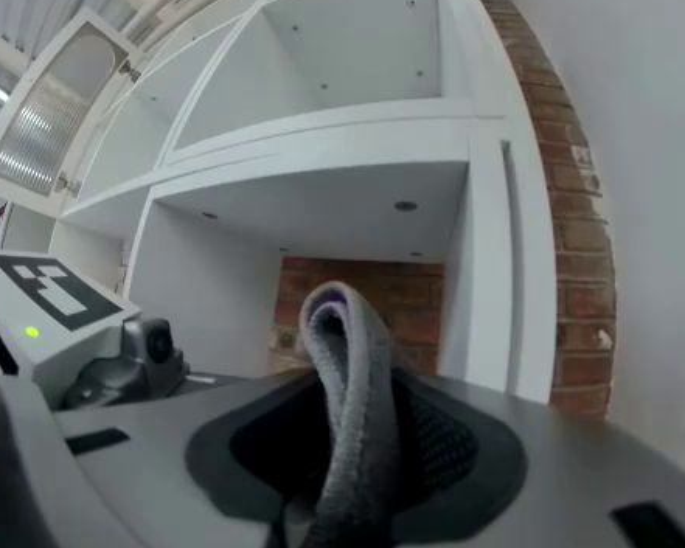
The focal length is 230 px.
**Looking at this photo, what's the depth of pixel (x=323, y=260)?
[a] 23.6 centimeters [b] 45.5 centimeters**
b

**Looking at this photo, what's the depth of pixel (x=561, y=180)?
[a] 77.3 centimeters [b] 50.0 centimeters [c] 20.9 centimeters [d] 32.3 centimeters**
d

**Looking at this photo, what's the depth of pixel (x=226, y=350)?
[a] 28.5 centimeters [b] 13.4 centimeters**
a

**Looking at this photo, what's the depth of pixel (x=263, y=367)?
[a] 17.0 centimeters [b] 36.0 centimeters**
b

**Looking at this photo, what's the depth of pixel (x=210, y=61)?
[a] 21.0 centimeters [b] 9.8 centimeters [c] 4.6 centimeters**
a

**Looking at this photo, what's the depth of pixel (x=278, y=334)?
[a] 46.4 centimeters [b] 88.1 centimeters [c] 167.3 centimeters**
a

